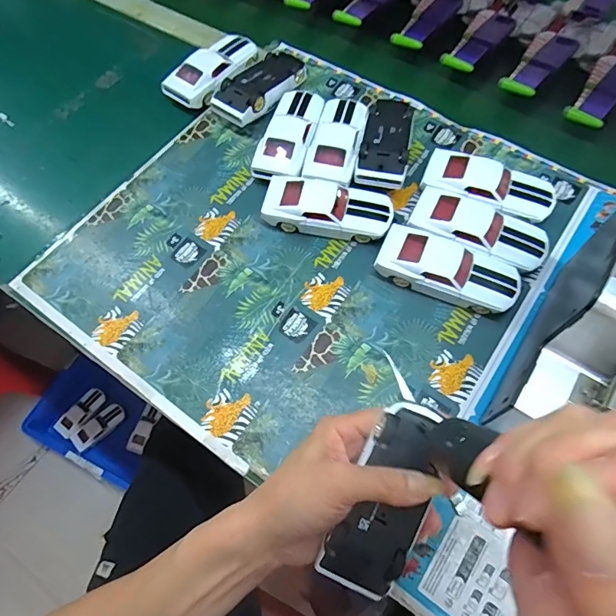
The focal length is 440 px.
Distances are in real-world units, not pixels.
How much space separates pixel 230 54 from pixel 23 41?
1.003 feet

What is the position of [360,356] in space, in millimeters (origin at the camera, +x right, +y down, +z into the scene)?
(48, 44, 400)

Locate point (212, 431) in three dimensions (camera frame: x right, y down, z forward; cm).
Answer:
(-8.2, 10.6, 37.6)

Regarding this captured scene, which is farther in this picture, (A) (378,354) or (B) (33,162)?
(B) (33,162)

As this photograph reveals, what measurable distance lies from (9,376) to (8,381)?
0.011 meters

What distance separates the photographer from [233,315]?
42.1 cm

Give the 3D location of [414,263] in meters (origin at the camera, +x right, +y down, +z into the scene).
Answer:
(0.098, -0.041, 0.403)

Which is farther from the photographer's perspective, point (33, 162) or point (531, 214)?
point (33, 162)

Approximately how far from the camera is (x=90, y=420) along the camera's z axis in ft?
3.646

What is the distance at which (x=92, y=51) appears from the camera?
575mm

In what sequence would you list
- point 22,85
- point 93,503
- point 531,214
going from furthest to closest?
point 93,503
point 22,85
point 531,214

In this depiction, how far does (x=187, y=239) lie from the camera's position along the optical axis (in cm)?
46.3

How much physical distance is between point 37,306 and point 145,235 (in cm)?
12.5

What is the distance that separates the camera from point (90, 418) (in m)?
1.112

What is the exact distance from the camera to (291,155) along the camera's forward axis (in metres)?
0.469

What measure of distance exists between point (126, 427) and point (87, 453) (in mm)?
110

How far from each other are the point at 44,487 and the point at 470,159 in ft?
3.810

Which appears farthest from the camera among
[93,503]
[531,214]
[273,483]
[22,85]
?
[93,503]

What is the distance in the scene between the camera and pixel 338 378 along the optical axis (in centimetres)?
39.1

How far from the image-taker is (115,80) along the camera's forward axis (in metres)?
0.572

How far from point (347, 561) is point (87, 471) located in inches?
37.26

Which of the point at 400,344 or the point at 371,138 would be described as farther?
the point at 371,138

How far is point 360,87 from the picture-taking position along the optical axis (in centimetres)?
55.0
